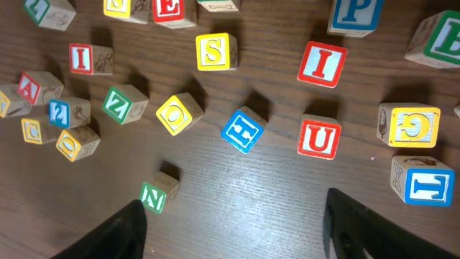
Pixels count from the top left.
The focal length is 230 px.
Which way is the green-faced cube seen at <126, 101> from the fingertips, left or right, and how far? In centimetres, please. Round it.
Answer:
10 to the left
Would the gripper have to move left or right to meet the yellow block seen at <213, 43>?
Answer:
left
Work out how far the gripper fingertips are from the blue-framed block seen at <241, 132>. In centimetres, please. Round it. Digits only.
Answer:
12
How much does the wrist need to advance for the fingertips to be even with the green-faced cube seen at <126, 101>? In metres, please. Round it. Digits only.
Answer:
0.15
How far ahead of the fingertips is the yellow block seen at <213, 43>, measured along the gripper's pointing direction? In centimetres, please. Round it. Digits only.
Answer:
14
